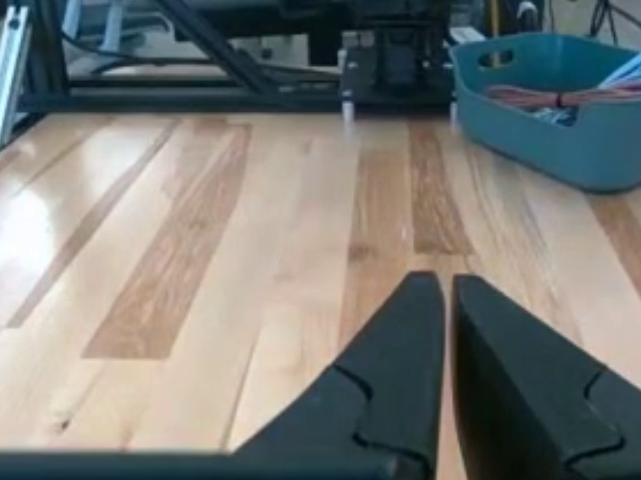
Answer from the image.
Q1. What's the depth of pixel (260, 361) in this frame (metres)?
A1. 0.397 metres

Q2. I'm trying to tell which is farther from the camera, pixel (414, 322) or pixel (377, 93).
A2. pixel (377, 93)

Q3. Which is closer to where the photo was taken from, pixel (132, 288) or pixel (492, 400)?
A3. pixel (492, 400)

